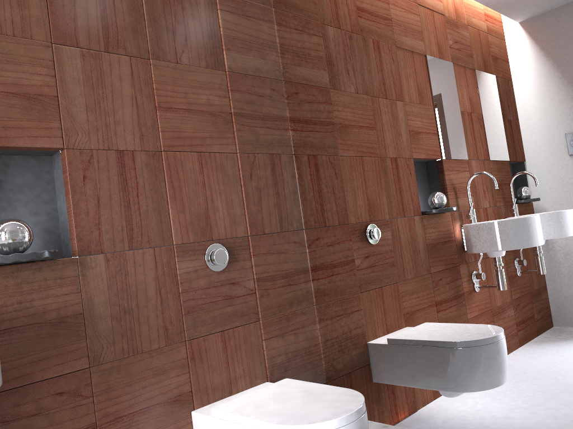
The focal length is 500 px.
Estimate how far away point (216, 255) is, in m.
1.720
